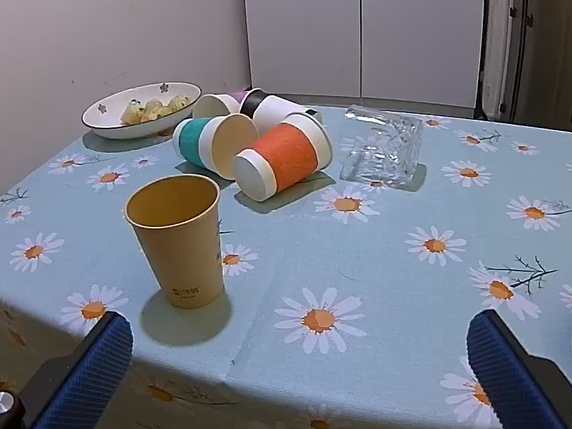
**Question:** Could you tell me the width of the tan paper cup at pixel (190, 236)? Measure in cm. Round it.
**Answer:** Approx. 6 centimeters.

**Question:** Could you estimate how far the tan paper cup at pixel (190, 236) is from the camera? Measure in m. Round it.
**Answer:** Approx. 0.28 meters.

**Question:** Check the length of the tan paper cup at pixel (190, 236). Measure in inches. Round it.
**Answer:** Approx. 4 inches.

